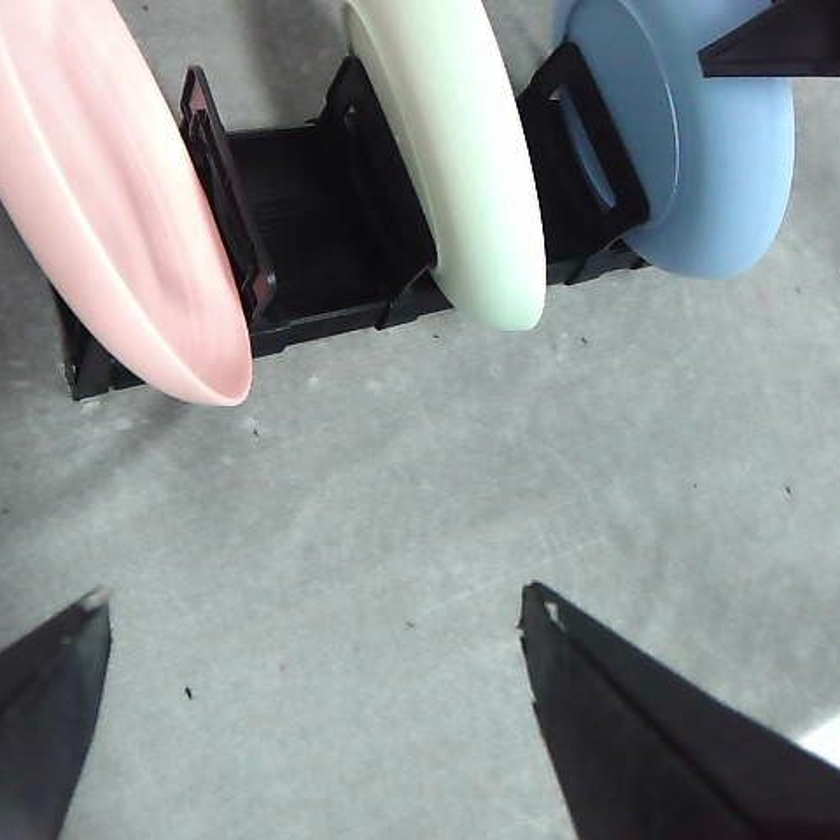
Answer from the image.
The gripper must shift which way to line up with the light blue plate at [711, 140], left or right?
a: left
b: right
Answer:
b
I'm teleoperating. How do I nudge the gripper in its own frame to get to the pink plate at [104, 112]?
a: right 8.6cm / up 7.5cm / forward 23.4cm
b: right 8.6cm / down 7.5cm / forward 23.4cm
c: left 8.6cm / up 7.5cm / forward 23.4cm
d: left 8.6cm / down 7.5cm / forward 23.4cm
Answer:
c
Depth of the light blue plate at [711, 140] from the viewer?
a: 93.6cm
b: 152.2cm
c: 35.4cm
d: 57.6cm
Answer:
c
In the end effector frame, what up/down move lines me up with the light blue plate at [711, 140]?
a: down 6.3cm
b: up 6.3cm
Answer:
b
